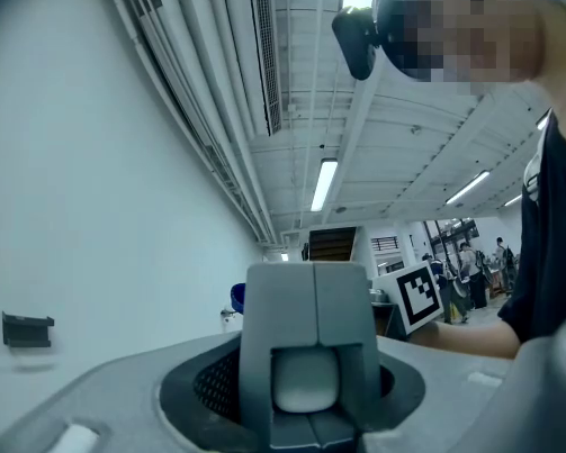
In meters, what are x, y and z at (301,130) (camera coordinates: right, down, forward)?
(0.193, -1.100, 1.840)

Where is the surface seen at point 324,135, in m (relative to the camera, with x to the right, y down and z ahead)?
(0.482, -1.104, 1.911)

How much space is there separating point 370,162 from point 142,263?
2.85 m

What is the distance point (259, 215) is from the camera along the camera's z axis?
2939 millimetres

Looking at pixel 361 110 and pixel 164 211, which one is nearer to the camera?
pixel 164 211

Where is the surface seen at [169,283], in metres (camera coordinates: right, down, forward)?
(-0.782, 0.373, 1.012)

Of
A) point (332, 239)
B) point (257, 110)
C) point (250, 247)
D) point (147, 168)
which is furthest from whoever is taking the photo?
point (332, 239)

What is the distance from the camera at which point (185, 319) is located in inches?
41.95

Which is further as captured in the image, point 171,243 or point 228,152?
point 228,152

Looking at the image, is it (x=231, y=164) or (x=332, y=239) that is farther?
(x=332, y=239)

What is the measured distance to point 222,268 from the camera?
1963 millimetres

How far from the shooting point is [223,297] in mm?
1817

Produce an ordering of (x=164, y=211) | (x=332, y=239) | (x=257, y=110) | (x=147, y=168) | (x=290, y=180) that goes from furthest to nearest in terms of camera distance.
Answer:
(x=332, y=239)
(x=290, y=180)
(x=257, y=110)
(x=164, y=211)
(x=147, y=168)

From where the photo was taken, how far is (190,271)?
4.273ft

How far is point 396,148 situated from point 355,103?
1.08 m

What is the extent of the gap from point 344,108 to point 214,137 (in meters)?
1.35

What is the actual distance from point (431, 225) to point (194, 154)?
5.88 m

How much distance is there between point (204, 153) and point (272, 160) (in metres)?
0.90

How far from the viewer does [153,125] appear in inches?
38.76

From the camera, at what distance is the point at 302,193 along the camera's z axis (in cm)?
281.5

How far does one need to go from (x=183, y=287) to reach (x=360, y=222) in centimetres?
383.4

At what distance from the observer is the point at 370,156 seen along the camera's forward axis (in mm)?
2221

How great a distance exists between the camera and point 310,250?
4159mm
